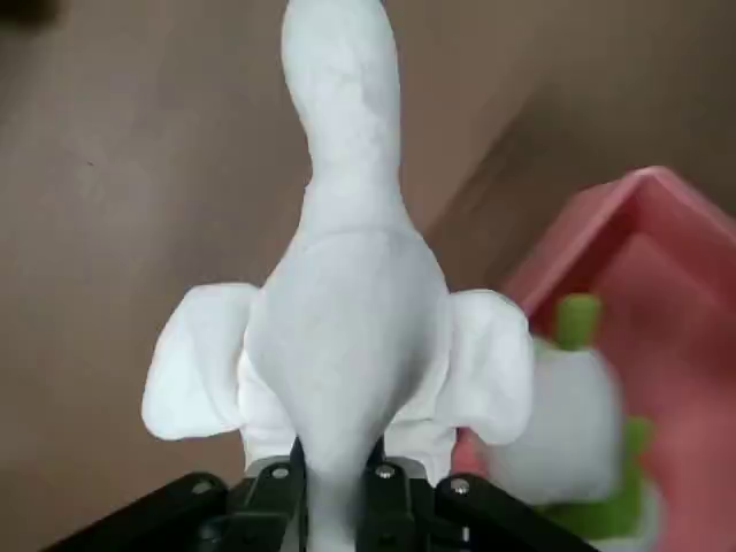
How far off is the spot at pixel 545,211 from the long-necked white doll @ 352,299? 12.3 inches.
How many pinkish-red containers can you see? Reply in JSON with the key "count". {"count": 1}
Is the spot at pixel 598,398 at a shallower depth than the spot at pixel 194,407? No.
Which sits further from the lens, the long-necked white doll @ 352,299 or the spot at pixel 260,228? The spot at pixel 260,228.
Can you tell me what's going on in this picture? A black gripper at the bottom of the view is holding a soft white toy with a long, narrow part and a flap on each side, above a plain brown surface. To the right is a pinkish-red open container, with a blurry white and green item at its edge.
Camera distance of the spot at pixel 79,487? 17.5 inches.
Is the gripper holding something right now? Yes, it has a soft white toy between its jaws.
